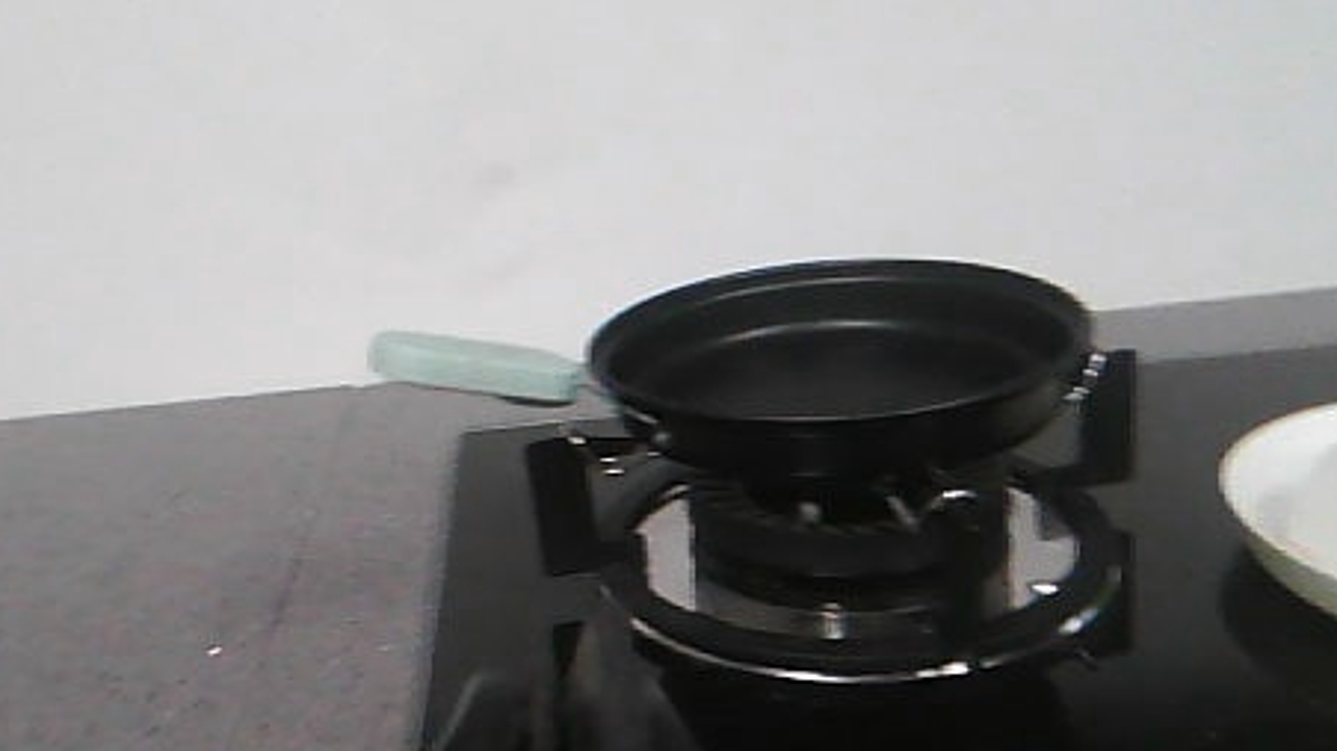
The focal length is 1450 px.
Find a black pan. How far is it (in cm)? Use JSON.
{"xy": [850, 368], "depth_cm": 53.7}
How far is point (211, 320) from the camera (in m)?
0.758
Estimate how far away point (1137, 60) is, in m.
0.721
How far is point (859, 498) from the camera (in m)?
0.454
